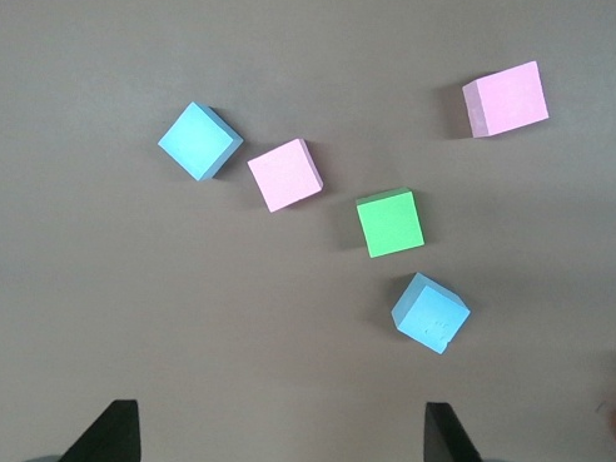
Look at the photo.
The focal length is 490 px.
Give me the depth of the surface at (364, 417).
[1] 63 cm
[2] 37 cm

1

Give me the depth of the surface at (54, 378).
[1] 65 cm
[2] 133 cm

1

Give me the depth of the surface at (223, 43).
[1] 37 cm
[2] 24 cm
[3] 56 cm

3

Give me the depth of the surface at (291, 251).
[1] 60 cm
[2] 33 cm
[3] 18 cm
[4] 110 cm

1

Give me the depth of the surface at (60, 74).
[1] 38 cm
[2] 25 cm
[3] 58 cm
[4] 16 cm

3

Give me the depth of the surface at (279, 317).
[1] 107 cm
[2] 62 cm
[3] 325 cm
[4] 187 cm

2

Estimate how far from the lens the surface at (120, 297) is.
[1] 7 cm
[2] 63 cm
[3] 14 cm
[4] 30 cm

2

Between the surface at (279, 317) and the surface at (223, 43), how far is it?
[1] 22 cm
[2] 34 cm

2

